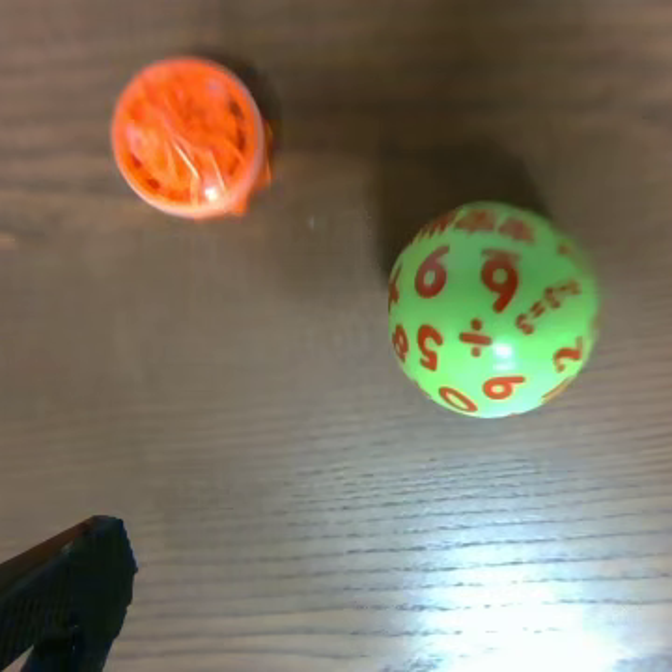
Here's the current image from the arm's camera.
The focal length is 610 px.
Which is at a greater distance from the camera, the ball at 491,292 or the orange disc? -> the orange disc
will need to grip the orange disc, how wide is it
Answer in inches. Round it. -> 2 inches
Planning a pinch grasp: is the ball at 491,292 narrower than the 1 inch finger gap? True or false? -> false
